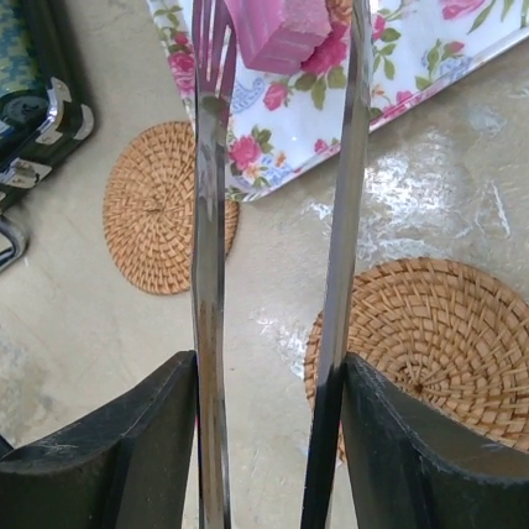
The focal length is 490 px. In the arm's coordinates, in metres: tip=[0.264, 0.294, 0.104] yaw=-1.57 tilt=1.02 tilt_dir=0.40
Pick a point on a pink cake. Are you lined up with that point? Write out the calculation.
Pink cake: pixel (278, 31)
Where the gripper would land, going straight down: (366, 347)
Gap right in the picture ≈ -0.024 m
Gap up in the picture ≈ 0.135 m
Picture right, in the arm's axes = (cos(yaw), sin(yaw)) = (cos(-1.57), sin(-1.57)) = (0.001, -1.000)
Picture up, in the arm's axes = (-sin(yaw), cos(yaw)) = (1.000, 0.001)
Move = gap right × picture right + gap up × picture up = -0.024 × (0.001, -1.000) + 0.135 × (1.000, 0.001) = (0.135, 0.024) m
Goal = tip + move = (0.264, 0.294) + (0.135, 0.024) = (0.399, 0.318) m
Length of the move = √(0.135² + 0.024²) = 0.137 m
Lined up (within 0.02 m)? 0.137 ≥ 0.02, so no
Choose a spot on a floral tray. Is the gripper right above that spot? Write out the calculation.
Floral tray: pixel (429, 42)
Where the gripper would land, going straight down: (366, 347)
Gap right in the picture ≈ 0.031 m
Gap up in the picture ≈ 0.128 m
Picture right, in the arm's axes = (cos(yaw), sin(yaw)) = (cos(-1.57), sin(-1.57)) = (0.001, -1.000)
Picture up, in the arm's axes = (-sin(yaw), cos(yaw)) = (1.000, 0.001)
Move = gap right × picture right + gap up × picture up = 0.031 × (0.001, -1.000) + 0.128 × (1.000, 0.001) = (0.128, -0.031) m
Goal = tip + move = (0.264, 0.294) + (0.128, -0.031) = (0.392, 0.263) m
Length of the move = √(0.128² + (-0.031)²) = 0.132 m
Lined up (within 0.02 m)? 0.132 ≥ 0.02, so no
